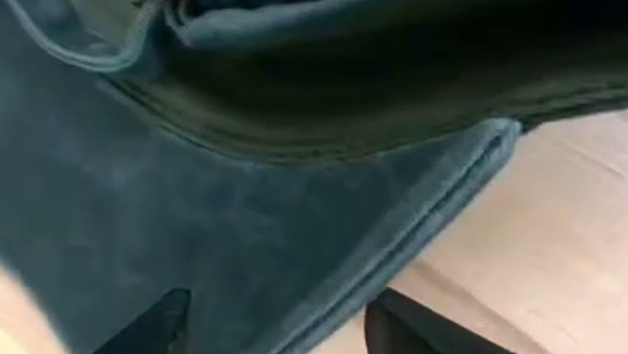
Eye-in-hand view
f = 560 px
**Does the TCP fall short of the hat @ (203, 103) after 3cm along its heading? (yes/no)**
yes

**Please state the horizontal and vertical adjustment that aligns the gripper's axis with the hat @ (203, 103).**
left 0.8in / up 1.3in

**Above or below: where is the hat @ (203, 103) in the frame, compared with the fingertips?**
above

